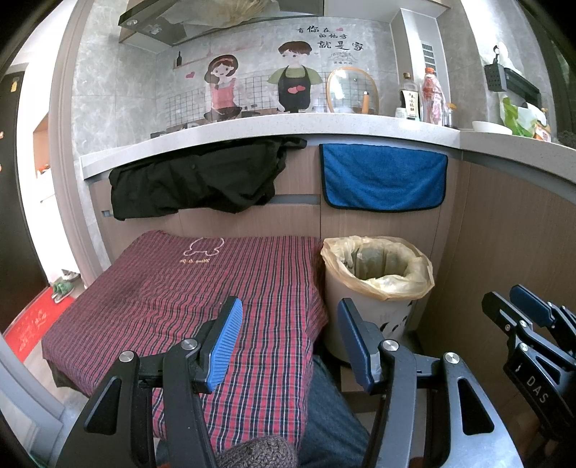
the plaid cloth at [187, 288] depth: 0.43m.
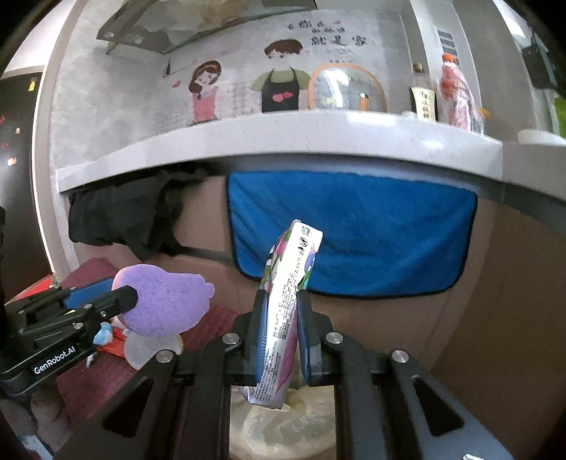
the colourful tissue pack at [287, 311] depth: 0.11m.
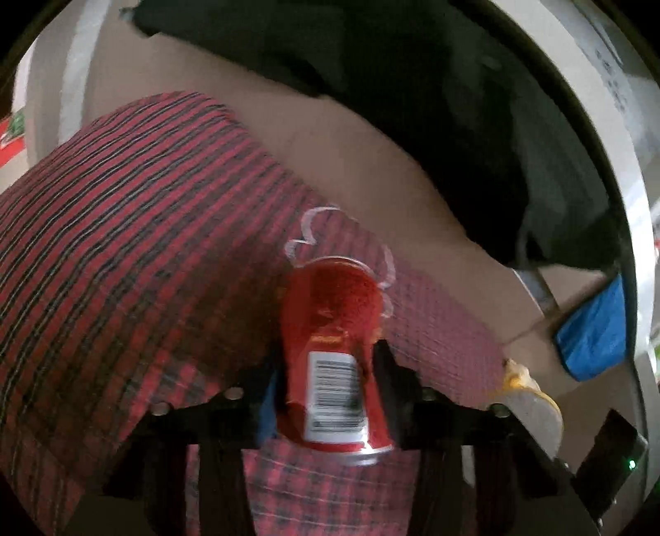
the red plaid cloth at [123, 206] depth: 0.13m.
